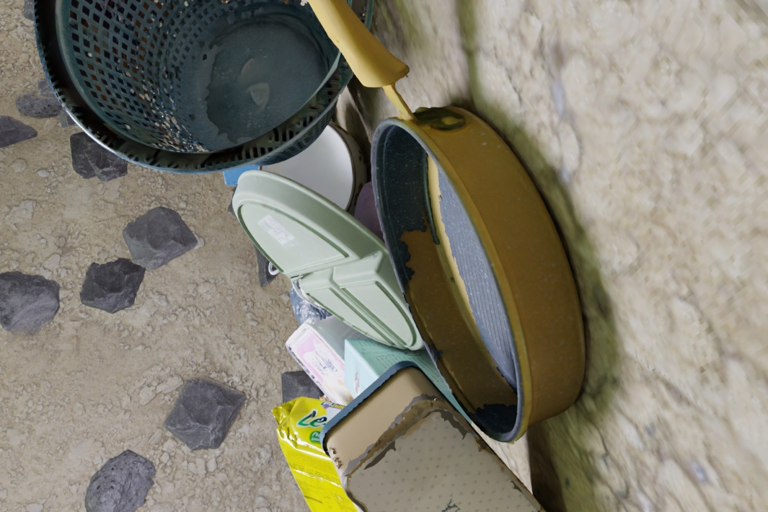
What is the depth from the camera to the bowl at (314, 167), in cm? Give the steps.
Opposite edges: (261, 166), (352, 212)
Physical size across the view ≈ 9.9 cm
Size in the image = √((352 − 261)² + (212 − 166)²) = 102 px
Focal length ≈ 660 px
Depth = focal length × physical size ÷ size in the image = 660 × 9.9 ÷ 102 = 64.1 cm
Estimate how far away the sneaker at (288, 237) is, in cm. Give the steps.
Opposite edges: (257, 221), (344, 257)
Physical size across the view ≈ 11.4 cm
Size in the image = √((344 − 257)² + (257 − 221)²) = 94 px
Depth = focal length × physical size ÷ size in the image = 660 × 11.4 ÷ 94 = 80.0 cm
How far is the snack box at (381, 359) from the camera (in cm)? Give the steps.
Opposite edges: (345, 341), (471, 421)
Physical size across the view ≈ 13.8 cm
Size in the image = √((471 − 345)² + (421 − 341)²) = 149 px
Depth = focal length × physical size ÷ size in the image = 660 × 13.8 ÷ 149 = 61.1 cm
